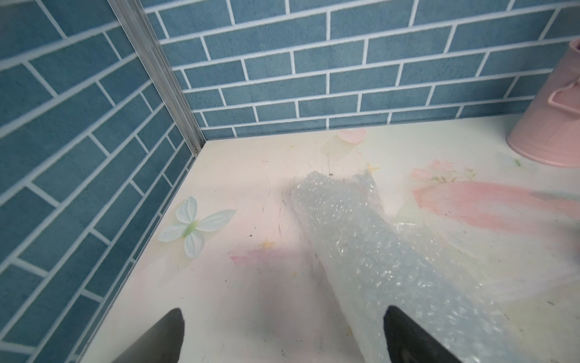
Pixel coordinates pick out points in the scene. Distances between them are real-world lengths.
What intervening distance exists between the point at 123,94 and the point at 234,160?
0.201m

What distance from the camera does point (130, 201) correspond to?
342mm

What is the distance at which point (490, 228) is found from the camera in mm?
229

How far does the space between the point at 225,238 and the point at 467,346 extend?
248mm

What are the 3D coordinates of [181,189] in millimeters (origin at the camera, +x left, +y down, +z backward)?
(183, -7, -364)

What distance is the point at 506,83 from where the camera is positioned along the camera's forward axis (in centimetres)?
34.7

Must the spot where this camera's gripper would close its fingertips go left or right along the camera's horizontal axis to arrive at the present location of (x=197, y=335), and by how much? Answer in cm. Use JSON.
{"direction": "left", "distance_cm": 8.9}

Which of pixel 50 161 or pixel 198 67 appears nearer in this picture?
pixel 50 161

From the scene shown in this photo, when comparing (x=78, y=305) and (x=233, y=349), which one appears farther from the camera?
(x=78, y=305)

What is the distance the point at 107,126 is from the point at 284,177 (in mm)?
278

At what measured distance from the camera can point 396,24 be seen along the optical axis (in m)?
0.319

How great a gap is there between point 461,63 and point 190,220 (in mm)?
502

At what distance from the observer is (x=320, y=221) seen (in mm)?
199

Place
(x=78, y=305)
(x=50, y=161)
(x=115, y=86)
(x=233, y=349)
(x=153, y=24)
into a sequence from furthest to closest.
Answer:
(x=153, y=24)
(x=115, y=86)
(x=78, y=305)
(x=50, y=161)
(x=233, y=349)

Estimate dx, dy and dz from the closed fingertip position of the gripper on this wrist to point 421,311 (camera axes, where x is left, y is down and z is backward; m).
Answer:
(-0.084, 0.016, -0.028)

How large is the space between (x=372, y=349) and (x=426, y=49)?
0.416 m

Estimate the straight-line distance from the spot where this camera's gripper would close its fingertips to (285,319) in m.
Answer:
0.128

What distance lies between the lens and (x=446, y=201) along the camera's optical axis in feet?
0.854

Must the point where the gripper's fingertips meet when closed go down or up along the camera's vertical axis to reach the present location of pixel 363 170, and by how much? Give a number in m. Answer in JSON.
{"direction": "up", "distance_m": 0.085}

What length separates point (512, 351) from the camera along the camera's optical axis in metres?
0.108

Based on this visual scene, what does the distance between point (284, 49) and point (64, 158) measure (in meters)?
0.356

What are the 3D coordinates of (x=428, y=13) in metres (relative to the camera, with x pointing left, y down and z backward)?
(-0.217, -0.253, -0.305)

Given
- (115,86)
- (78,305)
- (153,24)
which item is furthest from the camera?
(153,24)

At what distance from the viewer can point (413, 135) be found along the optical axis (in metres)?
0.354

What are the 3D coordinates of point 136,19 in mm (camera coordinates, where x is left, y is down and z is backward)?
(240, -266, -331)

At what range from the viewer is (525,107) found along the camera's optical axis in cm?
36.8

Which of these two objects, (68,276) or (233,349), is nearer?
(233,349)
